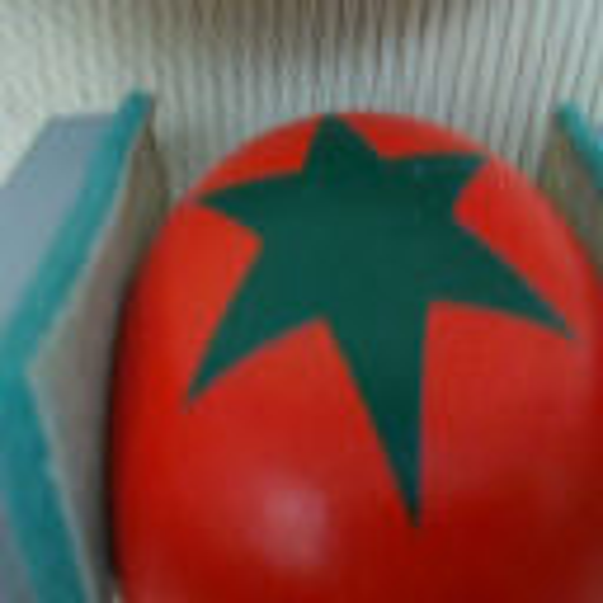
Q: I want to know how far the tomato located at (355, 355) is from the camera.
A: The tomato located at (355, 355) appears at a camera distance of 50 millimetres.
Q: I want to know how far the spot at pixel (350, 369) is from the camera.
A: The spot at pixel (350, 369) appears at a camera distance of 50 millimetres.
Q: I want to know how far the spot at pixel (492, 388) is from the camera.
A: The spot at pixel (492, 388) appears at a camera distance of 51 millimetres.
